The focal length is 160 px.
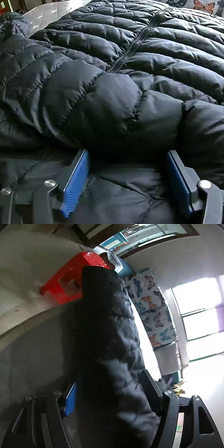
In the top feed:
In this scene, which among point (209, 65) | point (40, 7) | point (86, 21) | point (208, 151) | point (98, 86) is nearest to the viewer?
point (208, 151)

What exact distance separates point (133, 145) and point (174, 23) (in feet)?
0.797

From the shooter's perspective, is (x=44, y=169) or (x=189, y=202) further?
(x=44, y=169)

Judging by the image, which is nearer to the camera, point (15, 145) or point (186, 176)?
point (186, 176)

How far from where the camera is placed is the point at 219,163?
0.094m

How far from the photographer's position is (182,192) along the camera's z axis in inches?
2.86

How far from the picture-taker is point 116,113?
4.53 inches

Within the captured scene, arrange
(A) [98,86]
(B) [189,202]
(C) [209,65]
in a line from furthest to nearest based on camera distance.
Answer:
(C) [209,65]
(A) [98,86]
(B) [189,202]

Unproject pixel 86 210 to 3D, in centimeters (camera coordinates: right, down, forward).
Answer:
(-1.7, 6.2, 8.6)

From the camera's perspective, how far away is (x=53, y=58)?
160mm

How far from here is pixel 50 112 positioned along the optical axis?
12.9cm

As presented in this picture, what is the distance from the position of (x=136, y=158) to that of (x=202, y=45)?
0.190 m

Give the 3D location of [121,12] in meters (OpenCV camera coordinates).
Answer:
(0.014, -0.207, 0.283)

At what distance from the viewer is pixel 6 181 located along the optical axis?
10.4cm

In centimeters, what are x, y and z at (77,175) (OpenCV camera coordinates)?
(-2.2, 3.8, 9.0)

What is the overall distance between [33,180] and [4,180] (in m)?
0.030

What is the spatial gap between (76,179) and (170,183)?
0.205 feet

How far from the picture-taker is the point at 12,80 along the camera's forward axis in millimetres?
147

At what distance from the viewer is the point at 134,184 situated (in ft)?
0.337

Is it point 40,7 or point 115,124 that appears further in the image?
point 40,7

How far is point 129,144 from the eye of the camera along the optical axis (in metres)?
0.115
